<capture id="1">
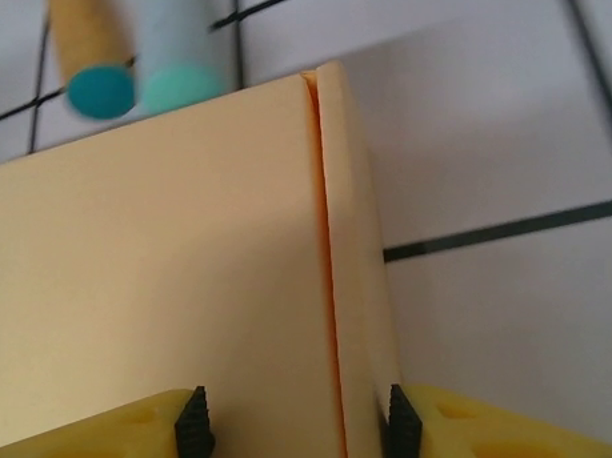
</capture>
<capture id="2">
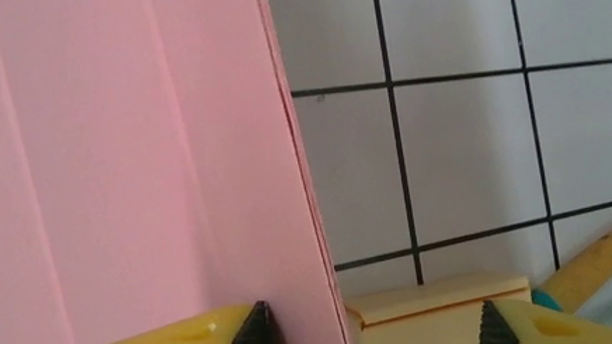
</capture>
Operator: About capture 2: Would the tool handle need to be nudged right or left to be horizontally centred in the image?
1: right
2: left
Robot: 2
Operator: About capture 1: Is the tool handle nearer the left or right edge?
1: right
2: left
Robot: 2
